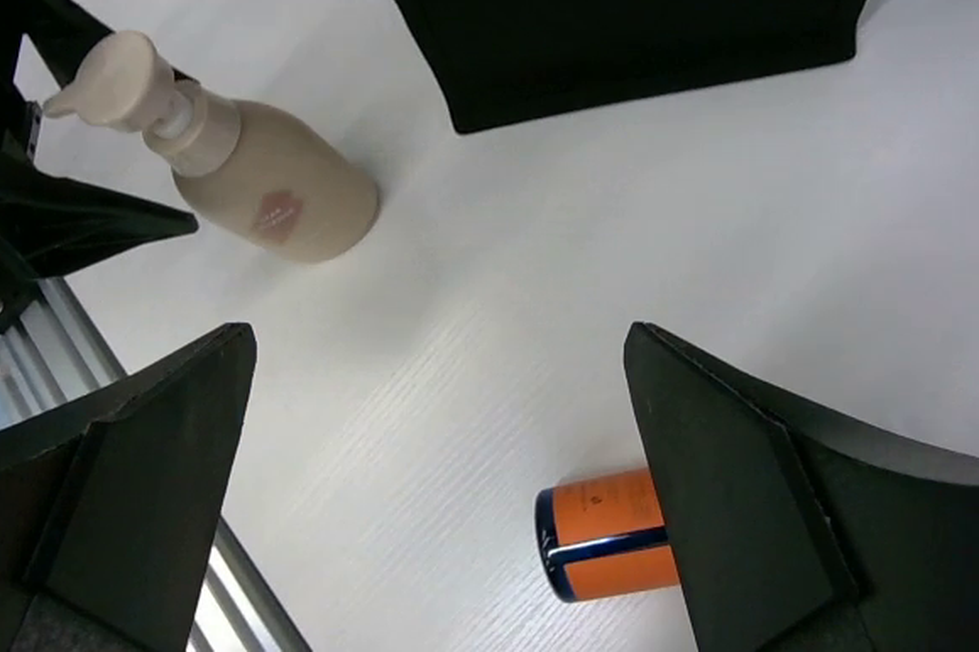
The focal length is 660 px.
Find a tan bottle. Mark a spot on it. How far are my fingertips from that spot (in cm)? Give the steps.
Where the fingertips would meet: at (436, 340), depth ≈ 14.9 cm
Tan bottle: at (252, 166), depth ≈ 36.1 cm
Ahead = object depth - fingertip depth = 36.1 - 14.9 = 21.2 cm
Right of the fingertips ≈ -10.3 cm
Down from the fingertips ≈ -6.7 cm
Total distance = √(ahead² + right² + down²) = √(21.2² + (-10.3)² + (-6.7)²) = 24.5 cm
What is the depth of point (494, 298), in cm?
42.2
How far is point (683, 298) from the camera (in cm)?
38.3
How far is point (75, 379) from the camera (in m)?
0.521
